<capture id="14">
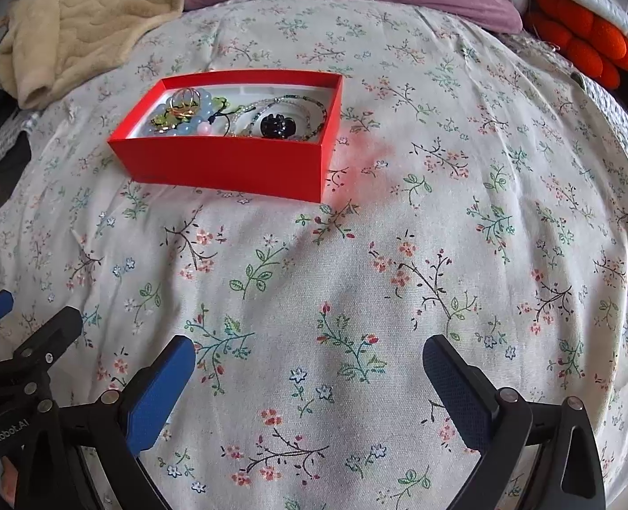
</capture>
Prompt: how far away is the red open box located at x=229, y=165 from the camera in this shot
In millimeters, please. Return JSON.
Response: {"estimate_mm": 174}

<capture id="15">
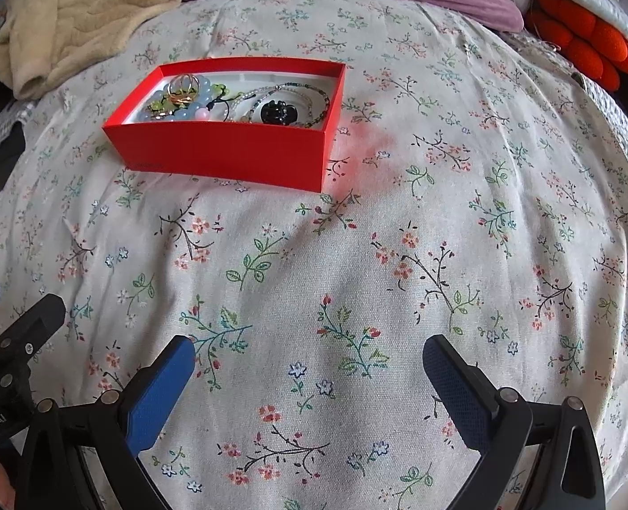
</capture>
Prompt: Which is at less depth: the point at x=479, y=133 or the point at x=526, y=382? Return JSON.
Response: {"estimate": "point at x=526, y=382"}

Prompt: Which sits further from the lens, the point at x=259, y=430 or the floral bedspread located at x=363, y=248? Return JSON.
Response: {"estimate": "floral bedspread located at x=363, y=248"}

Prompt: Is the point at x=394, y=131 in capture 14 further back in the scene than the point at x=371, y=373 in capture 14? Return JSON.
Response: {"estimate": true}

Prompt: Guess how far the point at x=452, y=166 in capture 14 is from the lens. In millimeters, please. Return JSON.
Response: {"estimate_mm": 201}

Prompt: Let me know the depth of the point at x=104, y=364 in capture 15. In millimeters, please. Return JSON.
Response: {"estimate_mm": 133}

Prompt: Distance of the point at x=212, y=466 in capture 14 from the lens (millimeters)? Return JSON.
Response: {"estimate_mm": 117}

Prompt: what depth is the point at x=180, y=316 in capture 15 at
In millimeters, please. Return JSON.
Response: {"estimate_mm": 151}

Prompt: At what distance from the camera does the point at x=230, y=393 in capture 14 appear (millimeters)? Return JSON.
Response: {"estimate_mm": 140}

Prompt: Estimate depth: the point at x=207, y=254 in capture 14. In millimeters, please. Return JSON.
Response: {"estimate_mm": 178}

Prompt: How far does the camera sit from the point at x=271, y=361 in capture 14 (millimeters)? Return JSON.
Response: {"estimate_mm": 150}

